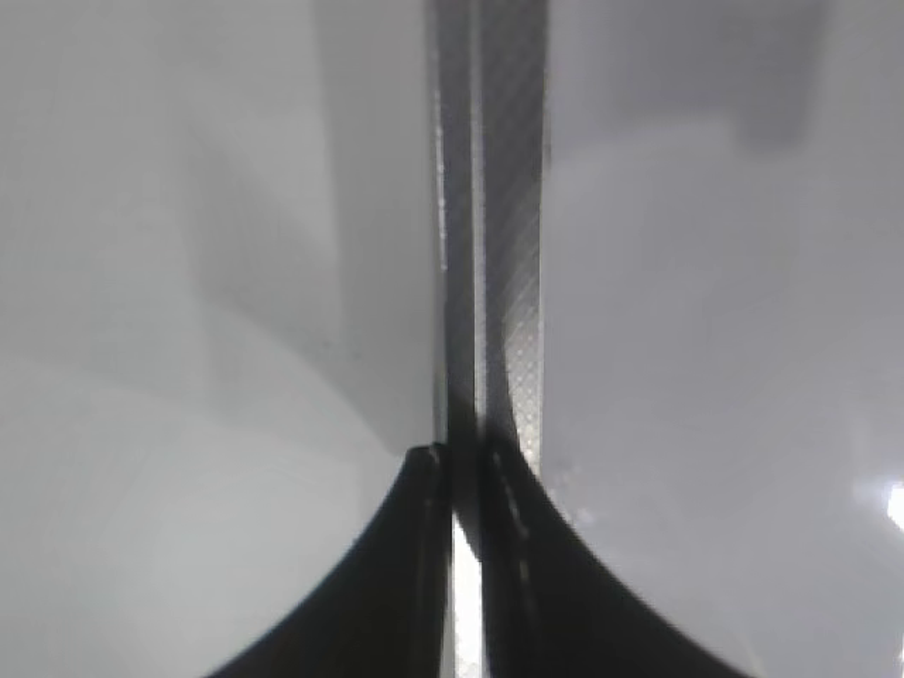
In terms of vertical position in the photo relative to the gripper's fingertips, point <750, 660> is further down.
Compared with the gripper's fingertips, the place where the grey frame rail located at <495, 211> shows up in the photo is higher.
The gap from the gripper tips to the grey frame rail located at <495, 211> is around 54 mm.
